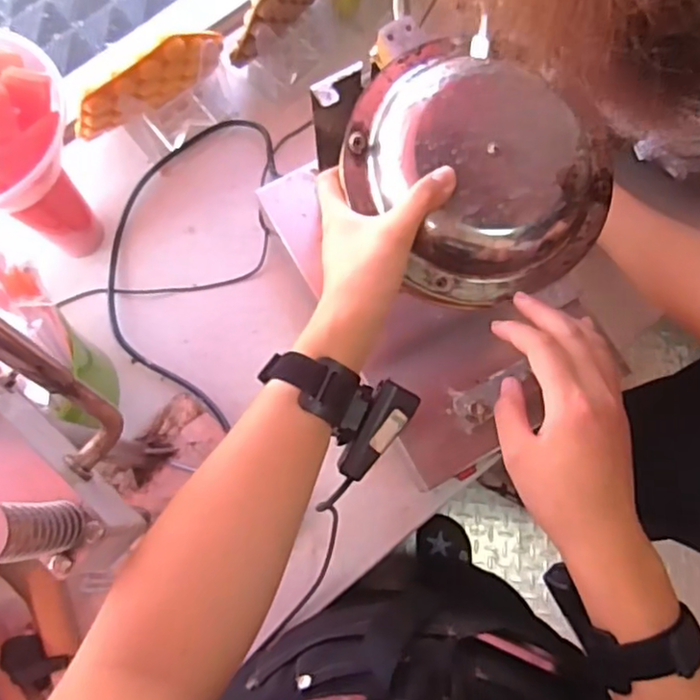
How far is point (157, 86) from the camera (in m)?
0.636
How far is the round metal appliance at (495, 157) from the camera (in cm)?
44.7
